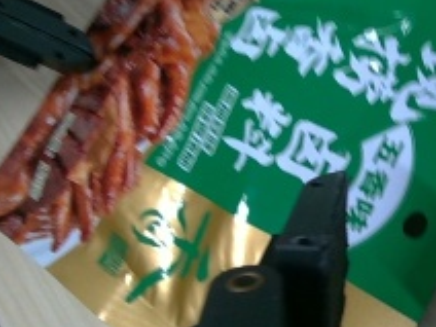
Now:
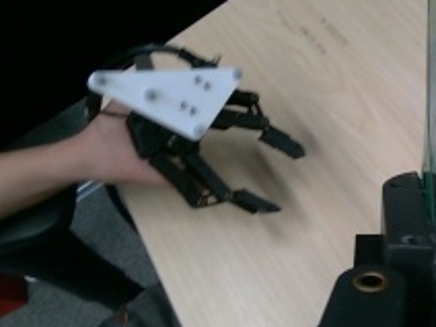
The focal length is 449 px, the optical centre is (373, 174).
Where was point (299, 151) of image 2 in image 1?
out of view
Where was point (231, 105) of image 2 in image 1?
out of view
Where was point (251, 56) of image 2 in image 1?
out of view
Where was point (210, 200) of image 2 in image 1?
out of view
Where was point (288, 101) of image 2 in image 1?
out of view
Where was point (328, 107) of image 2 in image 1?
out of view
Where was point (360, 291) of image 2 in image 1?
on the gripper
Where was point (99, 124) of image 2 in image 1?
out of view
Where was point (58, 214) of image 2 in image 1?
out of view
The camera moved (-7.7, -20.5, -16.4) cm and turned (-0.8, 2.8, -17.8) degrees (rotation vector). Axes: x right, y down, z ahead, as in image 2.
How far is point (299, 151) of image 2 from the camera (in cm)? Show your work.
Match in image 1: out of view, so can't triangulate
Estimated depth ~ 40.8 cm
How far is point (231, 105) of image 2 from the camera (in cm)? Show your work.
Match in image 1: out of view, so can't triangulate
Estimated depth ~ 39.8 cm
